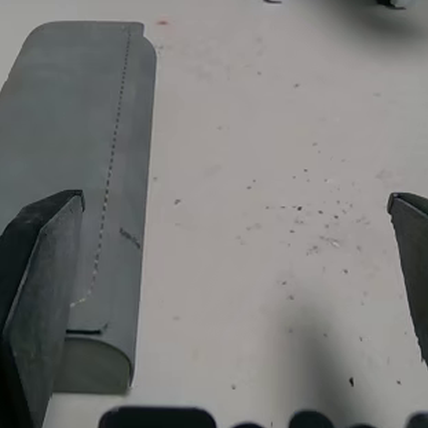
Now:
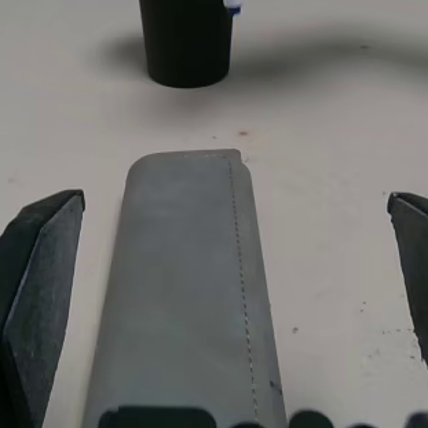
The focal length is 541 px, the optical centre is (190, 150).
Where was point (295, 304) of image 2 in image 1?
[182, 179]
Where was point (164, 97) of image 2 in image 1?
out of view
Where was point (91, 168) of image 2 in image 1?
out of view
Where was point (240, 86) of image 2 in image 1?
out of view
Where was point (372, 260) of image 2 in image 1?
[271, 144]
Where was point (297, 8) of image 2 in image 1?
out of view
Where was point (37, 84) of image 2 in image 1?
out of view
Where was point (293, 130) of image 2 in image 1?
[216, 23]
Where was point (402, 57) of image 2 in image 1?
out of view
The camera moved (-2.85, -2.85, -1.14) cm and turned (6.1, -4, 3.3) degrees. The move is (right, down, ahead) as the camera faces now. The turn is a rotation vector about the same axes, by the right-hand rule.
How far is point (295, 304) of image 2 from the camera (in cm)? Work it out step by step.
Same point in image 1: (182, 179)
Lens distortion: small
Corrected for the turn = (182, 179) rotated by (-6.1, 4, -3.3) degrees = (223, 237)
Shift in x = 223 - 295 = -72 px
Pixels from centre = 223 - 190 = 33 px
Depth = (focal length * move right - pixels from centre * move ahead) / shift = (541 * (-2.85) - 33 * (-1.14)) / (-72) = (-1541.85 - (-37.62)) / (-72) = -1504.23 / (-72) = 20.9 cm
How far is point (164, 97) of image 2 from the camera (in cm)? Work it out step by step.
Same point in image 1: out of view, so can't triangulate
Depth: about 36.8 cm
